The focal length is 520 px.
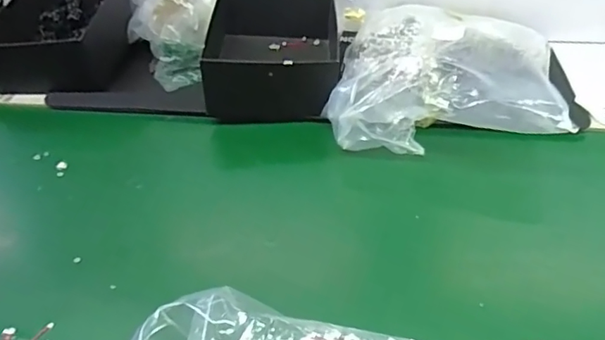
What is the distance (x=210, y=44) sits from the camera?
2.846ft

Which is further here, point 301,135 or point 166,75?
point 166,75

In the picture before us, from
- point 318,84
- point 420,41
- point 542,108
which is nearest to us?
point 542,108

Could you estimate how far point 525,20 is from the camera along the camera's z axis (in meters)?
0.948

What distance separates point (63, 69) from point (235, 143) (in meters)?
0.296

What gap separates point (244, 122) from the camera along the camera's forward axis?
0.754 meters

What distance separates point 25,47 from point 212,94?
31.0 cm

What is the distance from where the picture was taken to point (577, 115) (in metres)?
0.714

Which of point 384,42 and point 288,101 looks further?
point 384,42

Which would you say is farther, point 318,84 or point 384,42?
point 384,42

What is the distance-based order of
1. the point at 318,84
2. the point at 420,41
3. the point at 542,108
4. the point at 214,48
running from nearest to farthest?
the point at 542,108 → the point at 318,84 → the point at 420,41 → the point at 214,48

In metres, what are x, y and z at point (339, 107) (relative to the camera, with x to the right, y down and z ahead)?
(0.047, -0.078, 0.657)

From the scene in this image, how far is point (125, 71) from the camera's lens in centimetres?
89.1

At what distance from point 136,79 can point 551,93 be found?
64.6 centimetres

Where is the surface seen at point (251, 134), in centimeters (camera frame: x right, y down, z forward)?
(-7.2, -5.0, 75.6)

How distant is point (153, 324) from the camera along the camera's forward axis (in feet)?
1.160

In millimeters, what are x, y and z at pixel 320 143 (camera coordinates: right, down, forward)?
(25, -36, 721)

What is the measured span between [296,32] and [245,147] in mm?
268

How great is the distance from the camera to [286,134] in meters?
0.747

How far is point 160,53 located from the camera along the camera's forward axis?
2.795 ft

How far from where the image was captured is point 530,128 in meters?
0.596

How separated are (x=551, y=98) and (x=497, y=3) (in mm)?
407

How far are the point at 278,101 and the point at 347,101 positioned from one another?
122 millimetres
